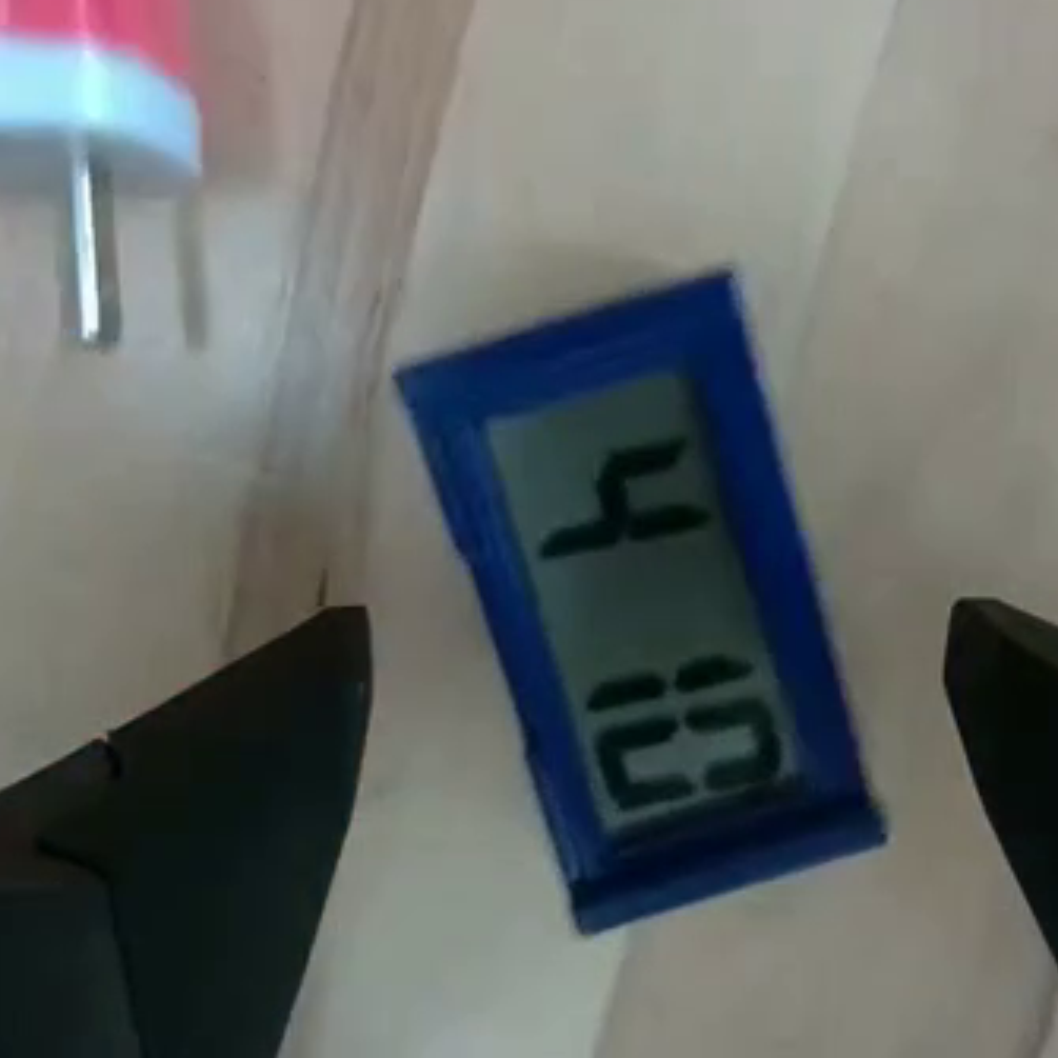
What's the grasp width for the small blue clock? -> I'd put it at 1.4 inches.
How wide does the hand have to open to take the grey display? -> Looks like 0.9 inches.
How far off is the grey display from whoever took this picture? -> It's roughly 4.5 inches from the lens.
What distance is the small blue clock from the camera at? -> Close to 4.4 inches.
